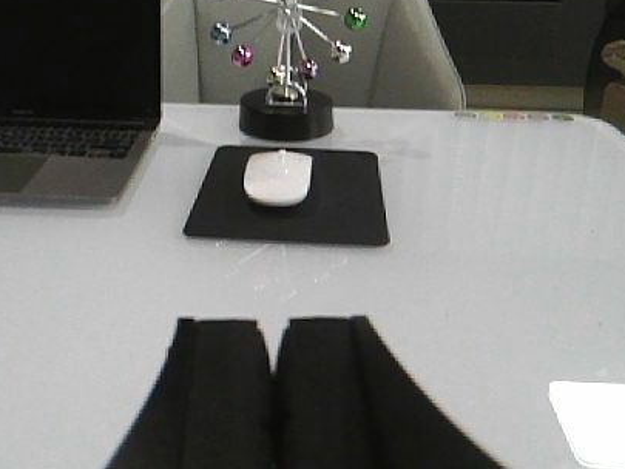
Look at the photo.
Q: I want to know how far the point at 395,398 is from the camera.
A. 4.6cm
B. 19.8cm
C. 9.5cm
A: C
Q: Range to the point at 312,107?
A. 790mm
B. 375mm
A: A
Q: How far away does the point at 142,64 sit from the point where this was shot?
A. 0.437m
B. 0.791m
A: B
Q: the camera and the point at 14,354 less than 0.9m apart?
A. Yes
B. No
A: A
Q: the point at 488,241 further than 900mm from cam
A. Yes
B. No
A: B
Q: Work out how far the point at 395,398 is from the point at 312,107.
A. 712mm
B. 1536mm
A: A
